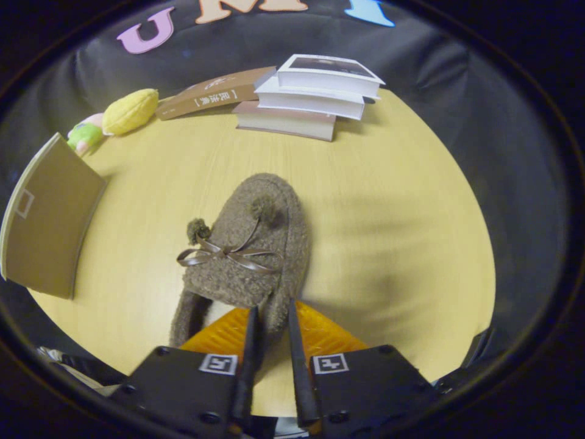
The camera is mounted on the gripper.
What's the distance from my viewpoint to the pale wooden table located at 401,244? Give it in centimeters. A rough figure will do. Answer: 22 centimetres
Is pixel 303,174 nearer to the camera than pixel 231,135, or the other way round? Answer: Pixel 303,174
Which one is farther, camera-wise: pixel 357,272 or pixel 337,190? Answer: Pixel 337,190
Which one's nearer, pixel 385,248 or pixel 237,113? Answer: Pixel 385,248
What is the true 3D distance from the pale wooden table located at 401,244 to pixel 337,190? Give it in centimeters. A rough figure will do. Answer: 11 centimetres
